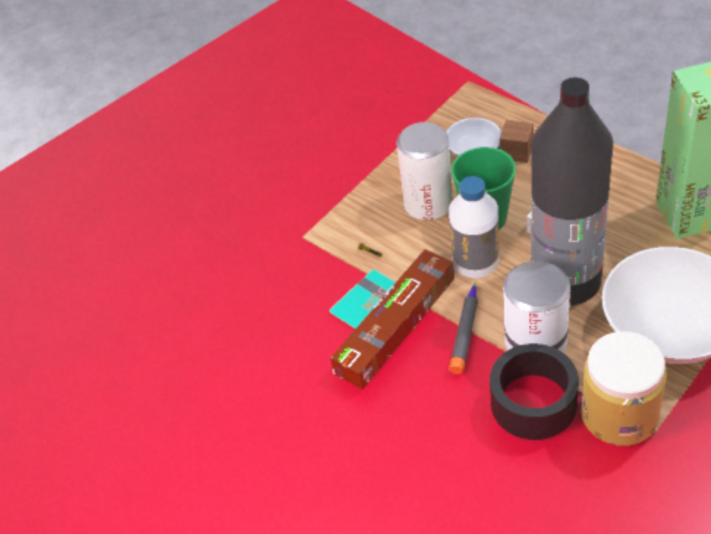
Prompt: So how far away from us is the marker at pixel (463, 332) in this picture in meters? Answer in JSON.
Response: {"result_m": 1.30}

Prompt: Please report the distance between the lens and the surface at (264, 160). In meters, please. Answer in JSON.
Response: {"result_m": 1.56}

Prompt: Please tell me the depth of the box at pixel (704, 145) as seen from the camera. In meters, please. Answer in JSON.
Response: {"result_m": 1.26}

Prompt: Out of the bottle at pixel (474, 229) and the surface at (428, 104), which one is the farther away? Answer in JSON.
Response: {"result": "surface at (428, 104)"}

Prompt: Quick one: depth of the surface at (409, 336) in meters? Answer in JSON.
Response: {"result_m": 1.33}

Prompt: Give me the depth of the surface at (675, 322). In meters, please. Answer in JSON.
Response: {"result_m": 1.29}

